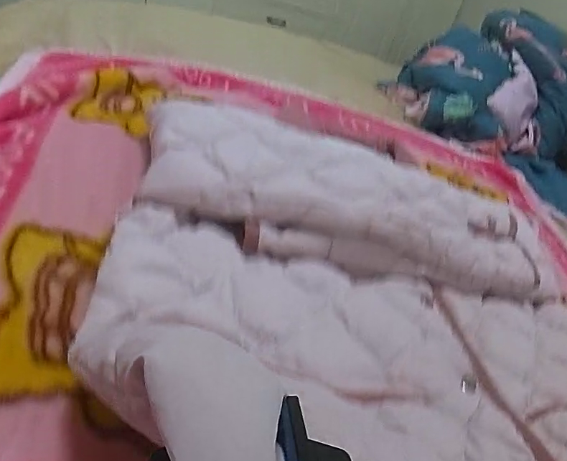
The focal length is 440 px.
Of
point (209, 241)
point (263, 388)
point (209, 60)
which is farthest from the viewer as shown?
point (209, 60)

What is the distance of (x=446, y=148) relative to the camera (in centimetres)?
97.4

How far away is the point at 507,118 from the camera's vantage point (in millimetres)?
1105

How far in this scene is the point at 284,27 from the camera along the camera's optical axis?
2643 millimetres

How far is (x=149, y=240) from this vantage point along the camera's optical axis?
33.0 cm

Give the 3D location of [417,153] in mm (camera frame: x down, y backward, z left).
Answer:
(-158, -845, -265)

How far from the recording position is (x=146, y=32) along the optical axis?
1085 mm

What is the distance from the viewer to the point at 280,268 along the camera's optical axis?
1.185 ft

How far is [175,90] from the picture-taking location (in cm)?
68.7

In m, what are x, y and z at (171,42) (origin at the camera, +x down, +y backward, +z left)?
(-0.495, -1.046, 0.273)

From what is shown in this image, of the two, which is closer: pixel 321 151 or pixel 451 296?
pixel 451 296

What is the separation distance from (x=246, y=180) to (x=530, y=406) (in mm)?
321

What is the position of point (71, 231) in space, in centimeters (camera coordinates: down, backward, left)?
(-0.4, -34.8, 18.0)

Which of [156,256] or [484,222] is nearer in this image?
[156,256]

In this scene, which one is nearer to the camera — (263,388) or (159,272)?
(263,388)

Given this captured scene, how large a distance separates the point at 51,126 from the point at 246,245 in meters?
0.315

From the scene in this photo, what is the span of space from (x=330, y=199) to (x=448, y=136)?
32.10 inches

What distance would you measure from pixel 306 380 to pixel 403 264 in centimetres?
18.9

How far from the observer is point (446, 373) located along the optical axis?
321 millimetres

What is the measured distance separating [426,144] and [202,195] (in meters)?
0.699

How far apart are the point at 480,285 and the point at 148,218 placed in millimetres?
341

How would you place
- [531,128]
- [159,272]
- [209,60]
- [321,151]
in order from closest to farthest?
[159,272] < [321,151] < [209,60] < [531,128]

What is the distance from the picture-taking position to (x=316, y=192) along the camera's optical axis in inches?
15.65
